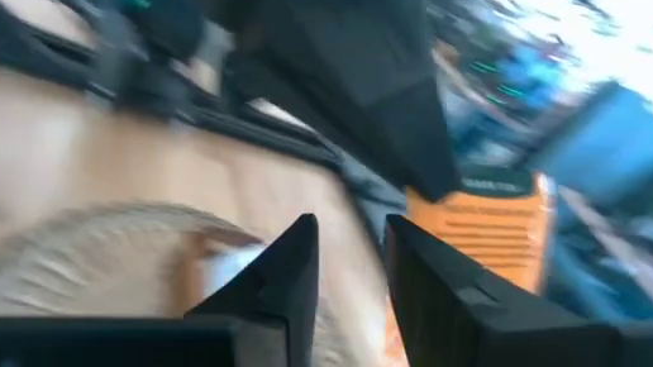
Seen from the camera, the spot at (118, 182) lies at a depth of 41 cm.
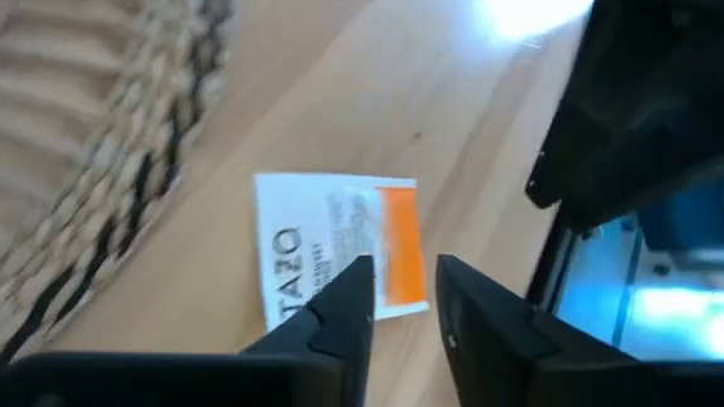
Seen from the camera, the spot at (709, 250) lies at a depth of 117 cm.
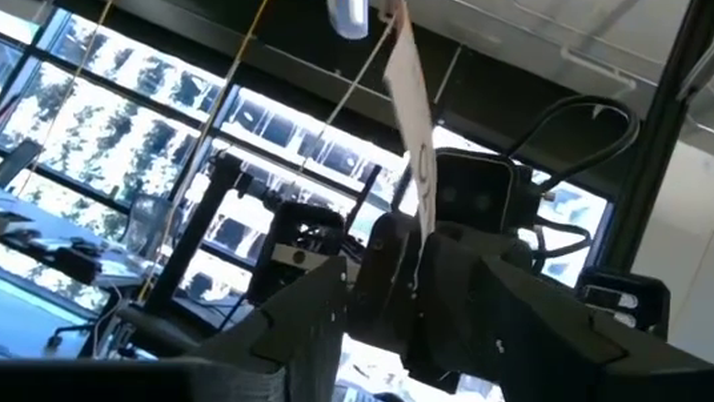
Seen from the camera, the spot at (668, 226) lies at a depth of 284 cm.
